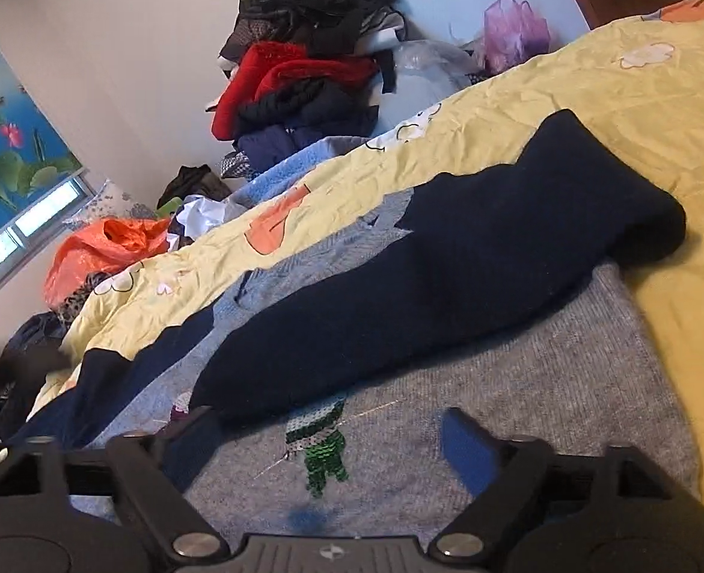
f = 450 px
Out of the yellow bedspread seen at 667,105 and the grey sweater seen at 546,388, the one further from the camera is the yellow bedspread.
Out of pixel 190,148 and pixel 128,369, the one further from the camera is pixel 190,148.
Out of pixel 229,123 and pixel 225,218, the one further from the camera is pixel 229,123.
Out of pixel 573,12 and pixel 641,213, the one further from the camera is pixel 573,12.
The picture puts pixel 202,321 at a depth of forty centimetres.
